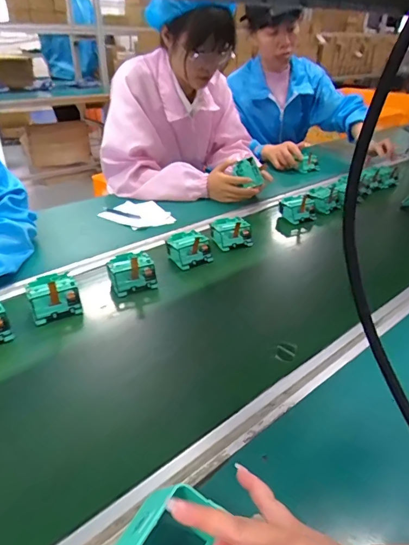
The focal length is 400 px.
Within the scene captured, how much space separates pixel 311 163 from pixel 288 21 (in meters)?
0.41

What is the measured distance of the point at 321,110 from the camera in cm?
148.9

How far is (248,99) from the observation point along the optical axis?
4.655 ft

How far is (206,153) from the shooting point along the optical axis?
49.11 inches

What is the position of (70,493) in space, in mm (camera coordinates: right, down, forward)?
(-205, 338, 611)

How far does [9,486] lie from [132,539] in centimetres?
36.1

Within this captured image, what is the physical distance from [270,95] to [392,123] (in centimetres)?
63.0

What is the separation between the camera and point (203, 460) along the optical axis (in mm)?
427

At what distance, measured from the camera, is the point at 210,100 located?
1.13m

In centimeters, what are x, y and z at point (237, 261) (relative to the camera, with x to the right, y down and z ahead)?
(6.6, -2.2, 79.6)

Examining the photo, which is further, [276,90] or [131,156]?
[276,90]

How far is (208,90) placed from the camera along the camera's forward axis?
111.3cm

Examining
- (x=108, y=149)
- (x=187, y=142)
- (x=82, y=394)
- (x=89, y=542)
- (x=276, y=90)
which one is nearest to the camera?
(x=89, y=542)

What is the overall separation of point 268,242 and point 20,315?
19.78 inches

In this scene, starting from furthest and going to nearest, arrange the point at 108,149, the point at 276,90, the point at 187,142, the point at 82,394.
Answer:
the point at 276,90 → the point at 187,142 → the point at 108,149 → the point at 82,394

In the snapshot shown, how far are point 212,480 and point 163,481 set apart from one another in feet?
0.17

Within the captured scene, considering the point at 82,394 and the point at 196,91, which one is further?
the point at 196,91

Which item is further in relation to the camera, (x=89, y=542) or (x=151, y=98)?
(x=151, y=98)

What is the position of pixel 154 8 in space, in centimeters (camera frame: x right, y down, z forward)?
(-12.2, -64.3, 97.3)

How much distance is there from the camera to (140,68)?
1.03m

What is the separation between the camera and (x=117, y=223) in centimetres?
90.7

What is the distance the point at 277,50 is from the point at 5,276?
1.07 metres

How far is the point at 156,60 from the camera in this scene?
1.03 meters
